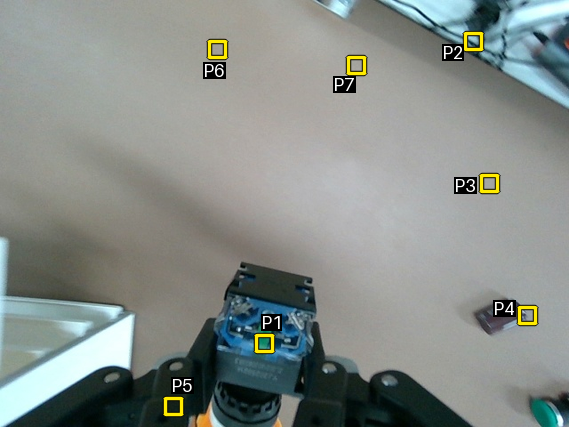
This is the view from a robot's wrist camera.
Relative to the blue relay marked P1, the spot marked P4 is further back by 34.0 cm.
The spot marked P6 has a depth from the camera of 48.2 cm.
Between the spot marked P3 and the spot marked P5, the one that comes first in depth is the spot marked P5.
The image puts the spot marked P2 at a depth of 45.8 cm.
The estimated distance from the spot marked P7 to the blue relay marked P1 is 43.9 cm.
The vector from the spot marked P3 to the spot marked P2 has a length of 19.3 cm.
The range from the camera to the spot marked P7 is 47.1 cm.
